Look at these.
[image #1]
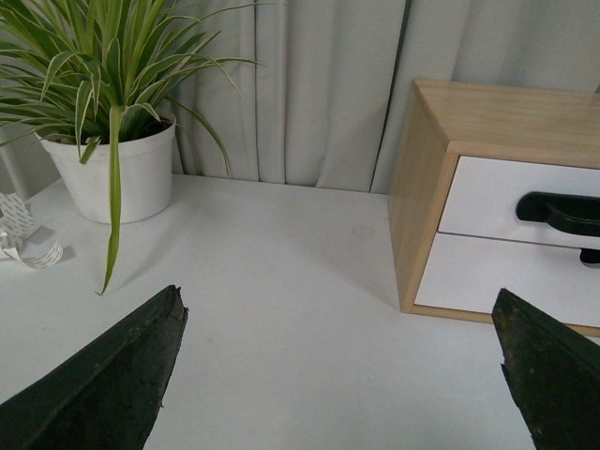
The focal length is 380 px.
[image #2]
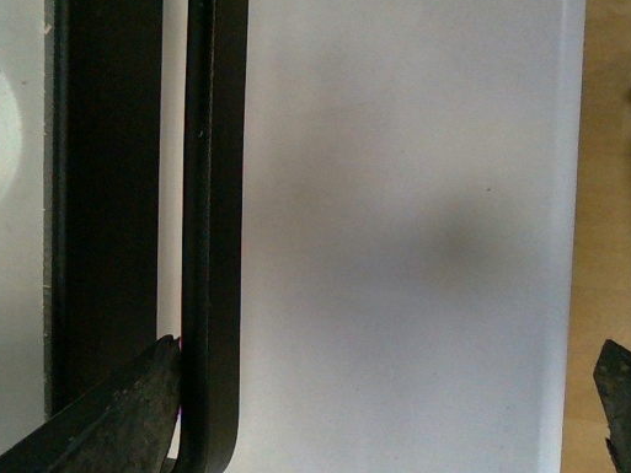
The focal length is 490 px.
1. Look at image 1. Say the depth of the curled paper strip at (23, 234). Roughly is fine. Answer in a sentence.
The z-distance from the camera to the curled paper strip at (23, 234) is 0.52 meters.
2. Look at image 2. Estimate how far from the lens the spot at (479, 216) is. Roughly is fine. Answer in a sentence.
The depth at the spot at (479, 216) is 0.22 meters.
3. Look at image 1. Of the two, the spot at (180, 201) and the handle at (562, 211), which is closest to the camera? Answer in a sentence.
Between the handle at (562, 211) and the spot at (180, 201), the nearer to the camera turns out to be the handle at (562, 211).
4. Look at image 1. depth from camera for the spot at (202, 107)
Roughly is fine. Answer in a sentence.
In camera coordinates, the spot at (202, 107) has a depth of 0.63 meters.
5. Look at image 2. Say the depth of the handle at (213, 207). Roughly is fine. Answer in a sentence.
The depth at the handle at (213, 207) is 0.09 meters.
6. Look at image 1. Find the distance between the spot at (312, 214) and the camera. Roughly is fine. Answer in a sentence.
The camera sees the spot at (312, 214) at a depth of 0.62 meters.
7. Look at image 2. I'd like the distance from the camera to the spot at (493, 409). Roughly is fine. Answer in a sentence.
The camera sees the spot at (493, 409) at a depth of 0.21 meters.
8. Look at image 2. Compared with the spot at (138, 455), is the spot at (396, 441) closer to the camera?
No.
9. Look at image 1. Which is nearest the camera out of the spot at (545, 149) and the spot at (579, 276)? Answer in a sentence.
Comparing the spot at (545, 149) and the spot at (579, 276), the smaller distance from the camera belongs to the spot at (545, 149).
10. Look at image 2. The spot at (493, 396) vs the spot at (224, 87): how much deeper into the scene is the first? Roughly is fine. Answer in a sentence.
The distance from the camera to the spot at (493, 396) exceeds that to the spot at (224, 87) by 0.11 meters.
